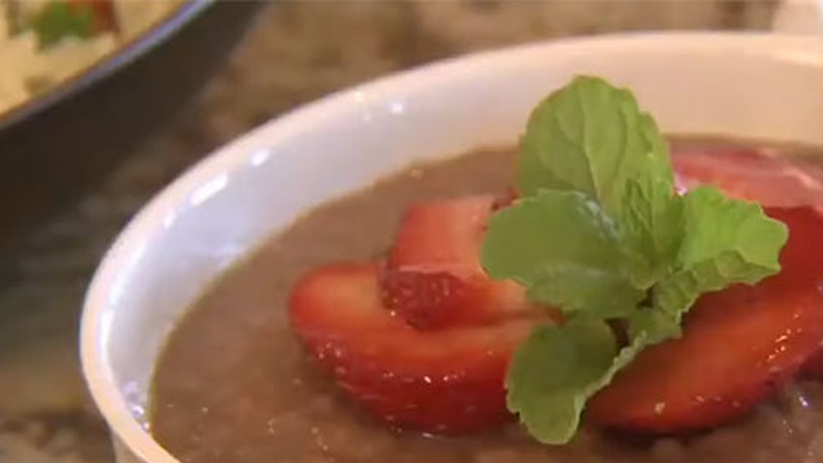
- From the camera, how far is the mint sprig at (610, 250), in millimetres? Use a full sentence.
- From the lens, the mint sprig at (610, 250) is about 305 mm away.
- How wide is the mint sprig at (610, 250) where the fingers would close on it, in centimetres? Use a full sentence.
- Side to side, the width of the mint sprig at (610, 250) is about 3 cm.
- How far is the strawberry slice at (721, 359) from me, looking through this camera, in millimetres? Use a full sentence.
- The strawberry slice at (721, 359) has a depth from the camera of 308 mm.
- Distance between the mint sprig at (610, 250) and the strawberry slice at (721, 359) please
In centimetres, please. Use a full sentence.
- Between the mint sprig at (610, 250) and the strawberry slice at (721, 359), the distance is 2 cm.
